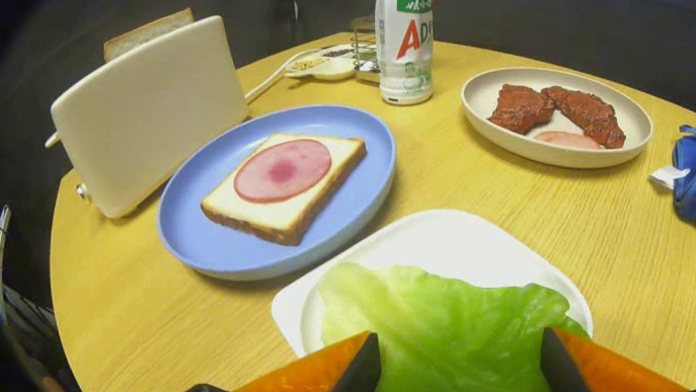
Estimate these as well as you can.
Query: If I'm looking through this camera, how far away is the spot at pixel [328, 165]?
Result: 0.254 meters
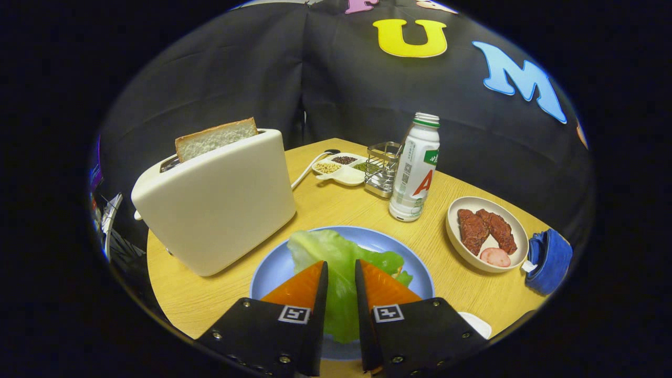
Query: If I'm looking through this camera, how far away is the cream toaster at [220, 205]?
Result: 0.154 meters
